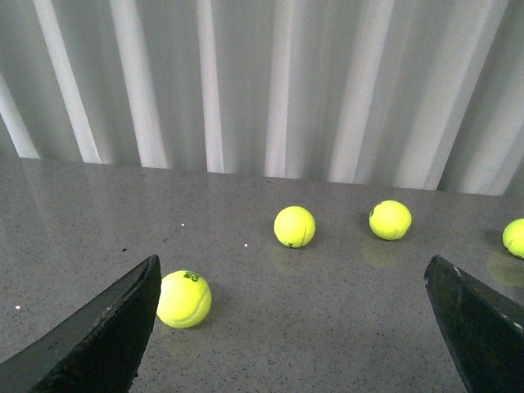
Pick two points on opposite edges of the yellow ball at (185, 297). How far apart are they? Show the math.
True size ≈ 6.5 cm
Edge pixels: (180, 329), (190, 271)
Size in pixels = sqrt((190 - 180)^2 + (329 - 271)^2) = 59 px
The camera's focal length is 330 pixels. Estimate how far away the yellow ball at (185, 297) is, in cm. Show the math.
Distance = focal length * true size / size in pixels = 330 * 6.5 / 59 = 36.4 cm
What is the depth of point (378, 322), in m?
0.417
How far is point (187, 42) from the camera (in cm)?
62.3
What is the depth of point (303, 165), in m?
0.745
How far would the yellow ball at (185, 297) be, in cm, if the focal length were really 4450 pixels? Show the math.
Distance = focal length * true size / size in pixels = 4450 * 6.5 / 59 = 490.3 cm
